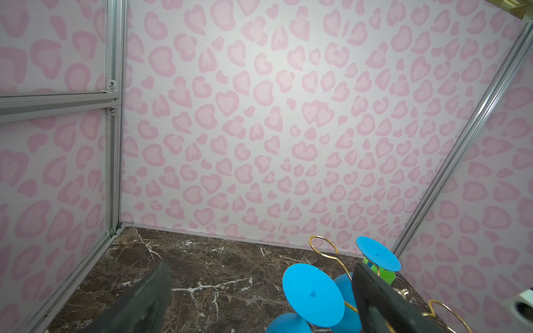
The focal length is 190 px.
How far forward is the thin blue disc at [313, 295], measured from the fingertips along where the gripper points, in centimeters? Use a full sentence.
Moving straight along its axis, the tool tip reaches the level of the thin blue disc at [313, 295] after 7.6 cm.
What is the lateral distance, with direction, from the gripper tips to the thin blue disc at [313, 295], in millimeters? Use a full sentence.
The left/right displacement of the thin blue disc at [313, 295] relative to the tool tip is 69 mm to the right.
